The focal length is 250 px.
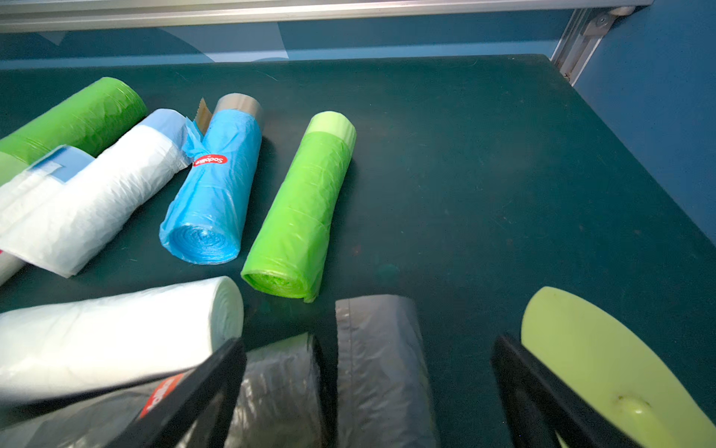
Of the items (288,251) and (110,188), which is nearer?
(288,251)

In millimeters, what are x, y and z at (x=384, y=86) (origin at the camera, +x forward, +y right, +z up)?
(332, 36, 157)

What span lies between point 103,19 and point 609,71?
641mm

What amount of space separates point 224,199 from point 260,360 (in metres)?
0.107

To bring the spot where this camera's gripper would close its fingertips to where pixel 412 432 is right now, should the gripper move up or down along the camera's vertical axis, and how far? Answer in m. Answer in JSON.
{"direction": "down", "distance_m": 0.031}

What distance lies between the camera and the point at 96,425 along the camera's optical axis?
0.101m

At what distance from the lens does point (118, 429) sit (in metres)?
0.100

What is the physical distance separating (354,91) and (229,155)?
19.4 centimetres

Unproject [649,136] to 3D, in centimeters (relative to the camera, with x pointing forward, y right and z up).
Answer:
(24.0, 28.2, 6.9)

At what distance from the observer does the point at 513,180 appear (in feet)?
0.759

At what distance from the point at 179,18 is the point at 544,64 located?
0.500 metres

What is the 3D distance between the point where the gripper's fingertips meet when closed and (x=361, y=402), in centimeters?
2.5

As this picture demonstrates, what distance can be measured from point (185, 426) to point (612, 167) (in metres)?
0.348

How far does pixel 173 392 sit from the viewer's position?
0.223 ft

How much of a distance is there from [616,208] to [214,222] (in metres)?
0.315

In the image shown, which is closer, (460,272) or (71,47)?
(460,272)

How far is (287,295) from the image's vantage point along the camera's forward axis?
0.167 meters

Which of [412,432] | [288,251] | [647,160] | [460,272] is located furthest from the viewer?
[647,160]

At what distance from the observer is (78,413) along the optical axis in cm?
10.6

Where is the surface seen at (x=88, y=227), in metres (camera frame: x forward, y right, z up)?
(0.185, -0.199, -0.010)

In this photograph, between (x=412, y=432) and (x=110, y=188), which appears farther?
(x=110, y=188)

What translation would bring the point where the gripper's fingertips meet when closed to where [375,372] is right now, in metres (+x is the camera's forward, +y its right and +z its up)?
(0.015, 0.003, -0.014)

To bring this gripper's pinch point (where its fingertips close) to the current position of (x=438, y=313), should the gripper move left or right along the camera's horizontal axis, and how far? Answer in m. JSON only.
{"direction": "right", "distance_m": 0.048}

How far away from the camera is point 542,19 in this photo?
0.339 meters

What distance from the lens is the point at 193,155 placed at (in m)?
0.201

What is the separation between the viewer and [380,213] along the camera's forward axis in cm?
21.2

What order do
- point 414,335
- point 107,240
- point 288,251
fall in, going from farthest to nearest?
point 107,240 → point 288,251 → point 414,335
